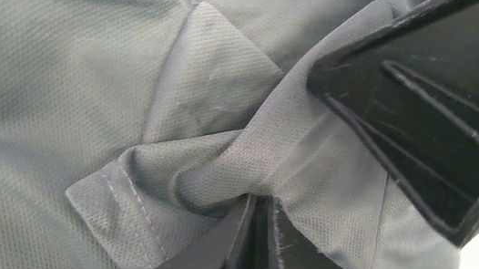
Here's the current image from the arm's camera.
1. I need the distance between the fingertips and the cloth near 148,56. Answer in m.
Approximately 0.072 m.
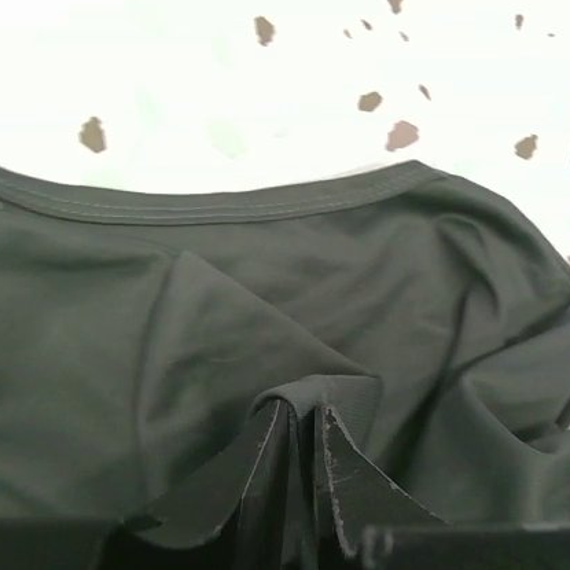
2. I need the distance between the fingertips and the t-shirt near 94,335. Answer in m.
Approximately 0.076 m.
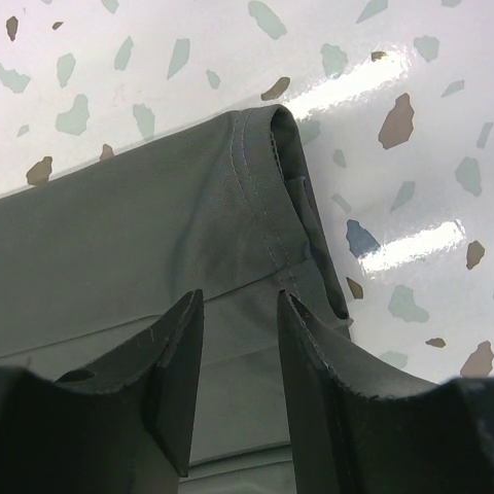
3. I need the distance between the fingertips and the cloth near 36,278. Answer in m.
Approximately 0.133 m.
